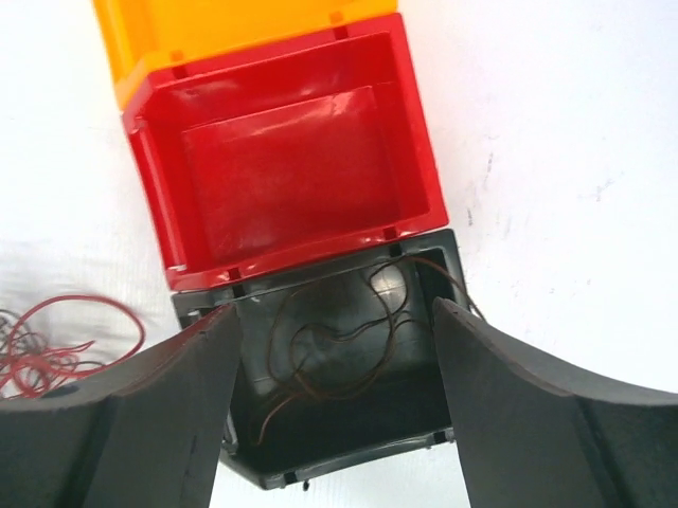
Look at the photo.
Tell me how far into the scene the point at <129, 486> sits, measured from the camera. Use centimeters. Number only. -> 7.1
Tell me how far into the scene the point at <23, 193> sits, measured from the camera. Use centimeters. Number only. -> 29.6
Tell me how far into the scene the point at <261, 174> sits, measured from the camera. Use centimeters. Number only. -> 29.7
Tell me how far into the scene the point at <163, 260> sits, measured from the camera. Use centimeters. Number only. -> 25.8
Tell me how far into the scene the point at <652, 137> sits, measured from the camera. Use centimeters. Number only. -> 31.0
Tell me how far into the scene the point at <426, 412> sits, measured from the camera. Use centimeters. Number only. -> 25.6
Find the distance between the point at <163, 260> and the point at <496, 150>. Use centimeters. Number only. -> 24.6
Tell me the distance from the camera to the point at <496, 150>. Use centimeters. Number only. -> 30.7
